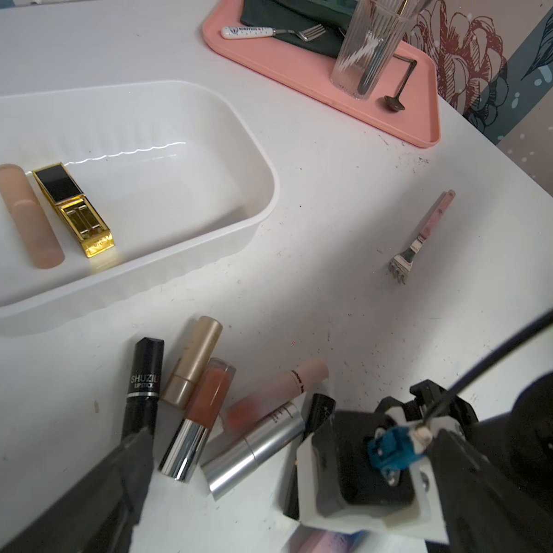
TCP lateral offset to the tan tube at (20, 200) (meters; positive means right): -0.21
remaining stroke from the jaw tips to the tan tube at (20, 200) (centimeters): 18
